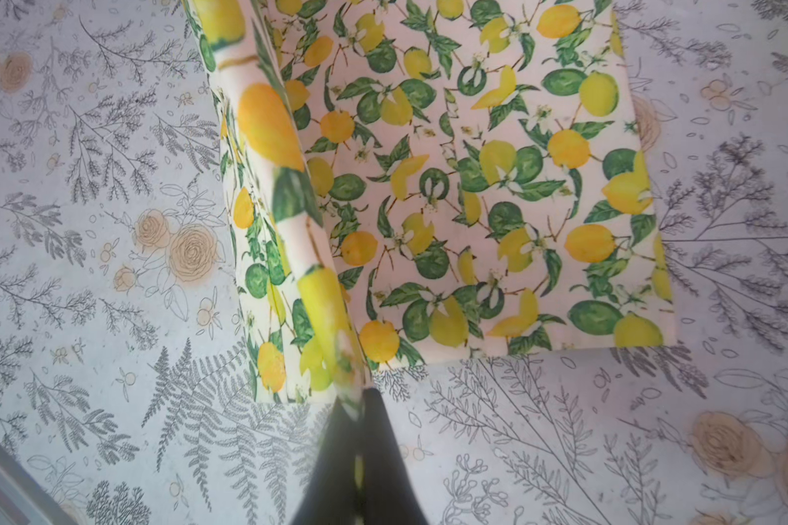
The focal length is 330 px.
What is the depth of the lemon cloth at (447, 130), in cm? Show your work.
Real span: about 26.7 cm
Opposite edges: (222, 174), (629, 96)
Span in pixels = sqrt((629 - 222)^2 + (174 - 96)^2) = 414 px
Depth = focal length * real span / span in pixels = 330 * 26.7 / 414 = 21.3 cm
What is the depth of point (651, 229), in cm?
18.5
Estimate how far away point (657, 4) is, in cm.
20.7
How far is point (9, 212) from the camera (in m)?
0.281
